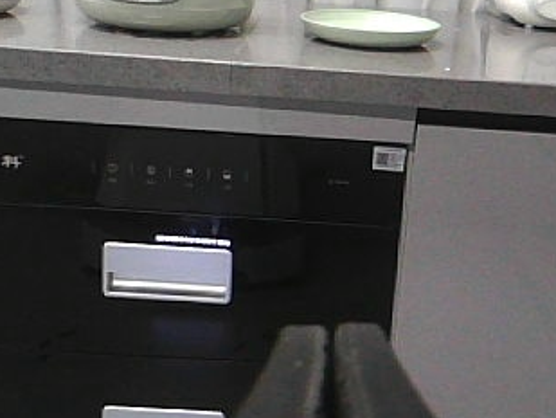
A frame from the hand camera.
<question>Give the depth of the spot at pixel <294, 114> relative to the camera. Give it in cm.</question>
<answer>108.0cm</answer>
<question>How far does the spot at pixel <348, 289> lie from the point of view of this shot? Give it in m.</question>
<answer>1.152m</answer>
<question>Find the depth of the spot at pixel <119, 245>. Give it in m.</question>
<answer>1.153m</answer>
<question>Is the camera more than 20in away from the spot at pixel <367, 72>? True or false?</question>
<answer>True</answer>
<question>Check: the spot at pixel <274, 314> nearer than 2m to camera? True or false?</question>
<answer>True</answer>
